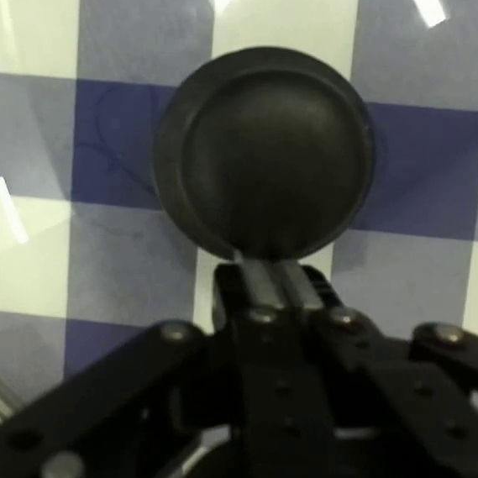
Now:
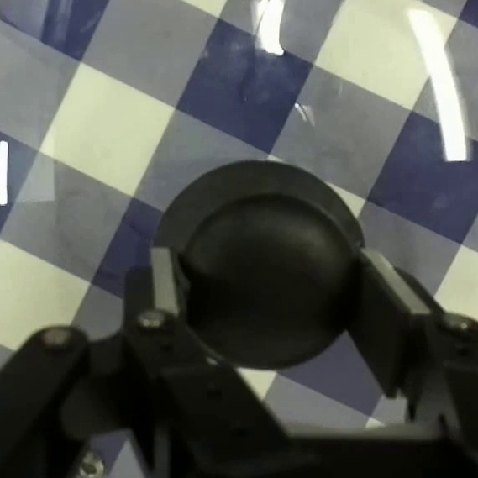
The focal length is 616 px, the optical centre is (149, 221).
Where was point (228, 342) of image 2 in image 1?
moved
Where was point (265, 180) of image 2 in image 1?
moved
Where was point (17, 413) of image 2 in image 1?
on the gripper
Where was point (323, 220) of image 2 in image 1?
moved
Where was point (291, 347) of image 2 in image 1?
moved
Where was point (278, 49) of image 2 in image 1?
out of view
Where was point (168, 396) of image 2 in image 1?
on the gripper
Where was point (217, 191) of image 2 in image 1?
moved
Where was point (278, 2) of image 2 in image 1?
out of view
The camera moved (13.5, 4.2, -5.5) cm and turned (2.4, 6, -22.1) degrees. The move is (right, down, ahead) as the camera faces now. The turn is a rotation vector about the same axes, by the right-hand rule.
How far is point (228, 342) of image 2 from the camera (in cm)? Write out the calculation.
In image 1: it moved, so can't triangulate
Depth by eye ≈ 16.5 cm
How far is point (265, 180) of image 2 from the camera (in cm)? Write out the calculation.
In image 1: it moved, so can't triangulate
Depth by eye ≈ 17.3 cm
